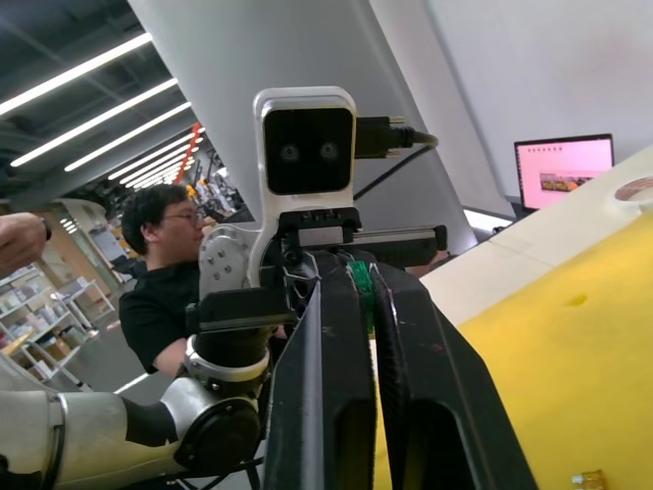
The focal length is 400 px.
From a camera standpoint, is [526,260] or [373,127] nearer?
[373,127]

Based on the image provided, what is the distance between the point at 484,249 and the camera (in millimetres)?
681

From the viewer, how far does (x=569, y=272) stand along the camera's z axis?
1.584 feet

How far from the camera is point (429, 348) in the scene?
0.07 metres

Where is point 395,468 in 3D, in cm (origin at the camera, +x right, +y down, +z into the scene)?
(1.1, 3.7, 6.6)

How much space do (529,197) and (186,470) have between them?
107.9 cm

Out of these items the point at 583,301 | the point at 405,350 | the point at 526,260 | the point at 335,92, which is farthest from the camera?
the point at 526,260

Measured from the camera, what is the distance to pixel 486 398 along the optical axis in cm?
6.0

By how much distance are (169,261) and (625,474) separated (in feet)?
3.19

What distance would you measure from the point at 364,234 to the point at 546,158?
1.01m

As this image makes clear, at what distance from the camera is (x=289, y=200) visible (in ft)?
0.63

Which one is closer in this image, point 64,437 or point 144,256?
point 64,437

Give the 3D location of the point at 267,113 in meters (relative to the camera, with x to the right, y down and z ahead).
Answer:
(-0.027, -0.056, 0.172)

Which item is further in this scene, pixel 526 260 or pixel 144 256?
pixel 144 256

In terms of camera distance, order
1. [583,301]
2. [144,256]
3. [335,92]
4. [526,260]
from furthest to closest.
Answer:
[144,256] → [526,260] → [583,301] → [335,92]

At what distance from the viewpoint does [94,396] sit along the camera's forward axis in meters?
0.28

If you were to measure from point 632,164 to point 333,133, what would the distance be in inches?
29.91

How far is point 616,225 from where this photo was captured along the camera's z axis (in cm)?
54.3

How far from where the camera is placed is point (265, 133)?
0.18 m

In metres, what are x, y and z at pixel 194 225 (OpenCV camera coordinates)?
(-0.348, -0.047, 1.019)

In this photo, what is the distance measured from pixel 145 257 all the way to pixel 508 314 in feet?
2.92

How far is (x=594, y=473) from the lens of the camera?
0.26 m

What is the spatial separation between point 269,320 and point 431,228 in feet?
0.30
